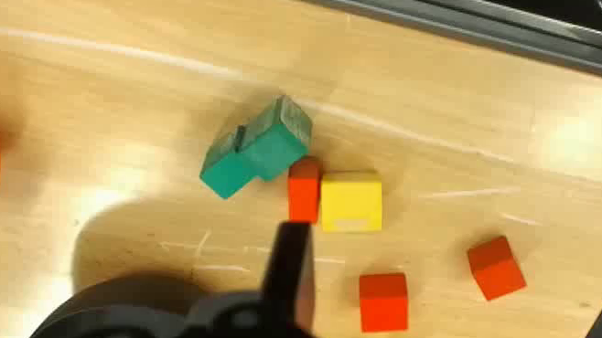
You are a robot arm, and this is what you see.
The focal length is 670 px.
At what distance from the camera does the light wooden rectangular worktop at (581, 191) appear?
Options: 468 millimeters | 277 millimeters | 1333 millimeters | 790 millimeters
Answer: 468 millimeters
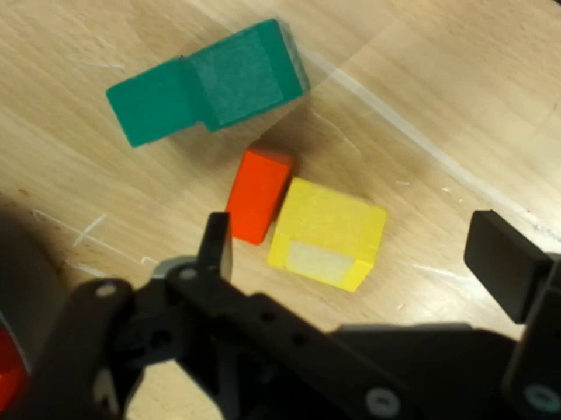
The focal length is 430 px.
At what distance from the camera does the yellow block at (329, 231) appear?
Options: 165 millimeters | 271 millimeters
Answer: 165 millimeters
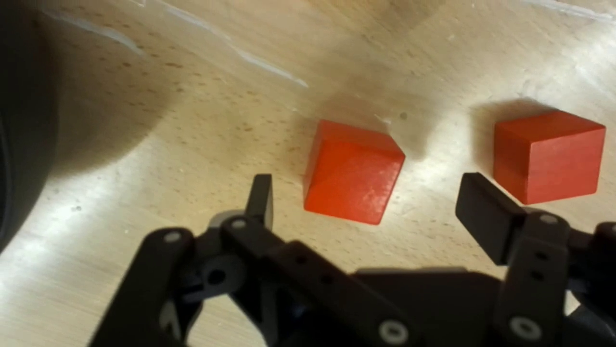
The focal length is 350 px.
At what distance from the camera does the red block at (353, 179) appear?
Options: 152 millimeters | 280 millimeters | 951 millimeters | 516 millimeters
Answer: 152 millimeters
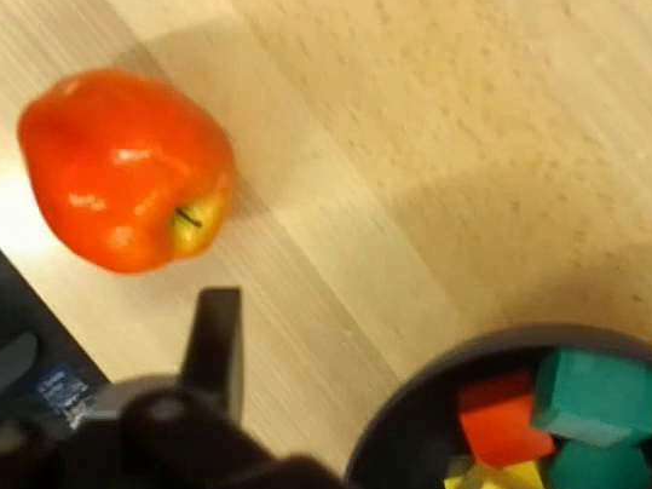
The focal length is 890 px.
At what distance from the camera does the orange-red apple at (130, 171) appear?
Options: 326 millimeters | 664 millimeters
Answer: 326 millimeters
